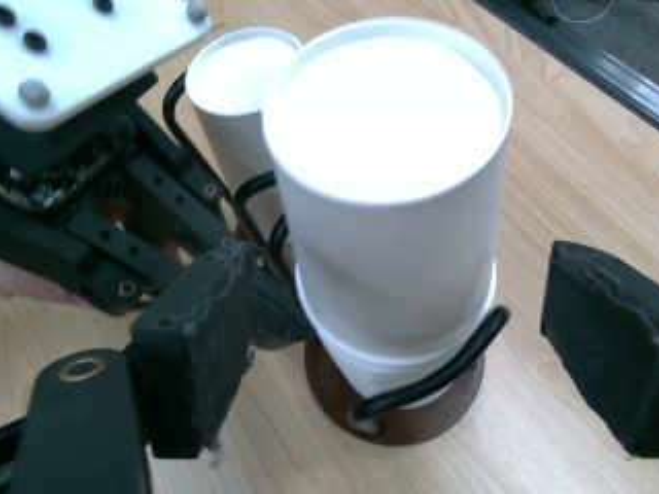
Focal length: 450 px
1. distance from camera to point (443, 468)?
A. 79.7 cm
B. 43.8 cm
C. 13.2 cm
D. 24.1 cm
D
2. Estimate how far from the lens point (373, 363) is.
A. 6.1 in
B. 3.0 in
A
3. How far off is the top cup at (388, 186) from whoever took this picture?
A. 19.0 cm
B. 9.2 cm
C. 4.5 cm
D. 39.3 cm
B
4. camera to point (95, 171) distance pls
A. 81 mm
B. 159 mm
B
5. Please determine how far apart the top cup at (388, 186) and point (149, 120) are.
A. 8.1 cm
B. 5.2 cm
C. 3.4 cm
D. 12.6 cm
D
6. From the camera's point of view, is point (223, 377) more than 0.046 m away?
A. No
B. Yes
B
